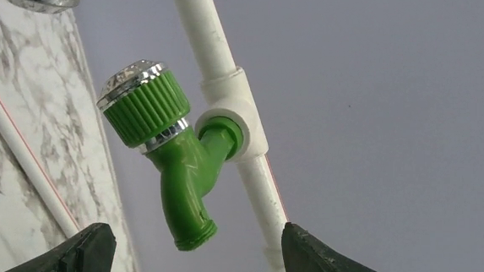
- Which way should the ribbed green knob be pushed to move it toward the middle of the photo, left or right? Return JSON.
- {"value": "right"}
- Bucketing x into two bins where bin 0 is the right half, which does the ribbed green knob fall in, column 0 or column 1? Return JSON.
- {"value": "column 1"}
